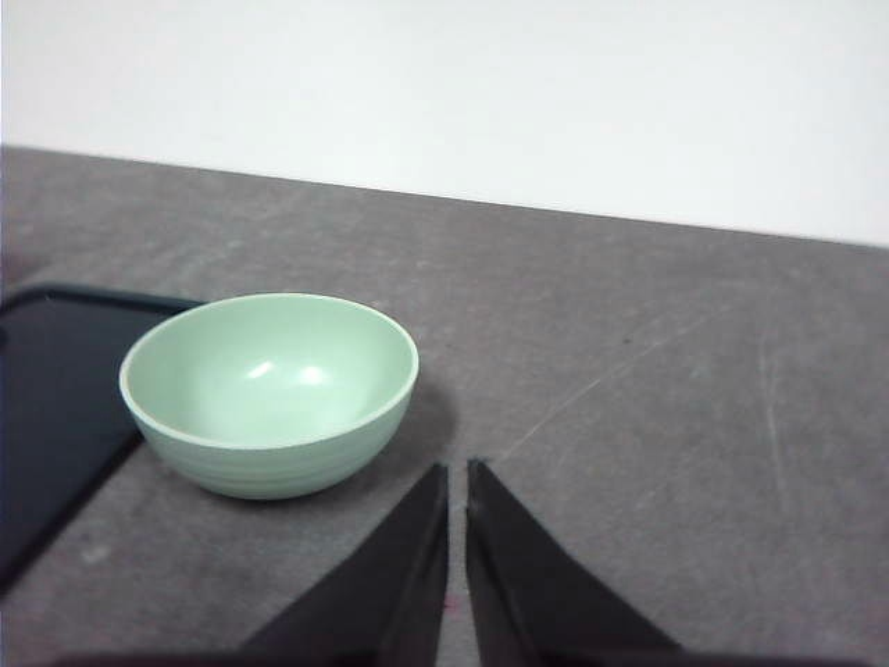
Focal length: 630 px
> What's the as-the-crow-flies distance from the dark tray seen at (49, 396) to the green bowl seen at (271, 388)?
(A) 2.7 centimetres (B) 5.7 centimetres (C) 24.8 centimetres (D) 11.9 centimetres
D
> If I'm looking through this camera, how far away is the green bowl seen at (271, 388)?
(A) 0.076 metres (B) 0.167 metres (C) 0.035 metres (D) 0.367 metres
D
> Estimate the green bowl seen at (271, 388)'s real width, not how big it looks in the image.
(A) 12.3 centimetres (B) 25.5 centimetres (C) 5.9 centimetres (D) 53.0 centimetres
A
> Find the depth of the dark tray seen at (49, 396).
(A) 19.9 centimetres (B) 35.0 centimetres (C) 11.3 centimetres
B
